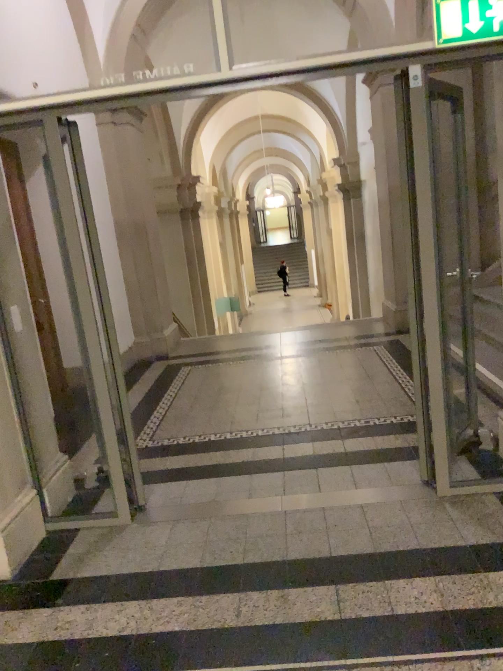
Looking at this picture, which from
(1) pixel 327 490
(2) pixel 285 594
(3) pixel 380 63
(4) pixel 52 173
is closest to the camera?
(2) pixel 285 594

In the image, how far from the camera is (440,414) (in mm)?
2895

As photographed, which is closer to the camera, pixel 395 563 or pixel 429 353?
pixel 395 563

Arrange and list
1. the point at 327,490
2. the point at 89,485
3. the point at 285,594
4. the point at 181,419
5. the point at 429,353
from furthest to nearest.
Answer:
1. the point at 181,419
2. the point at 89,485
3. the point at 327,490
4. the point at 429,353
5. the point at 285,594

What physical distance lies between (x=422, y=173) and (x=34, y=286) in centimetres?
243

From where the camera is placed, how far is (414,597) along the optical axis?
2.17 meters

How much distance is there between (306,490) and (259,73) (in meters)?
2.17

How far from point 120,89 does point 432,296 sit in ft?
5.94

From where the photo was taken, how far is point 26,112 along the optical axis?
8.52ft

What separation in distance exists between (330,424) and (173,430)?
119cm

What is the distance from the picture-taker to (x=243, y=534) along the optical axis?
2.75m

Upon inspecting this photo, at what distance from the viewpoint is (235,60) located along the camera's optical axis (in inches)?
100

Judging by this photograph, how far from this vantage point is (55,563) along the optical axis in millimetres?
2705

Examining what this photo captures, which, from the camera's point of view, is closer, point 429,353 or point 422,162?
point 422,162

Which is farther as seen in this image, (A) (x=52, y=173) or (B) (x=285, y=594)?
(A) (x=52, y=173)

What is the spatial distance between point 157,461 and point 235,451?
1.74 feet

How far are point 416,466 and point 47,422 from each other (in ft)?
7.08

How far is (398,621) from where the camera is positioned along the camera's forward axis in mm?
2061

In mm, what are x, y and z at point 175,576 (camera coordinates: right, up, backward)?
(-333, -1106, -2480)

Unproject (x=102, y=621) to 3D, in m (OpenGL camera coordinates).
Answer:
(-0.60, -1.18, -2.25)

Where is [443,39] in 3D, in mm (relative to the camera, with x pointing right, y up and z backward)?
(836, 1255, -2420)

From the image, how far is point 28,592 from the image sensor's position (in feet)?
8.23

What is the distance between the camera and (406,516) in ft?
9.00
